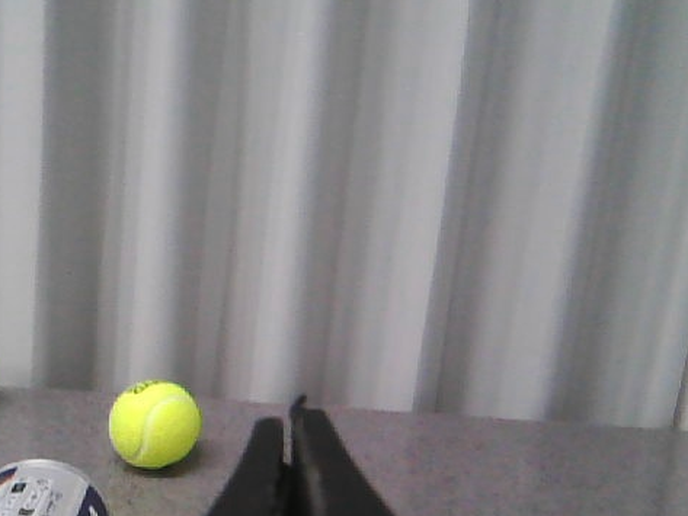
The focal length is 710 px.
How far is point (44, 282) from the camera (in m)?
0.692
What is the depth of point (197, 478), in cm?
54.5
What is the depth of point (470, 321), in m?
0.733
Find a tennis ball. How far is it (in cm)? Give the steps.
Pixel: (156, 422)
Edges: (109, 425), (201, 425)
Span in pixels = 201 - 109 = 92 px
Actual span ~ 6.9 cm
Depth = focal length * actual span / span in pixels = 710 * 6.9 / 92 = 53.2 cm
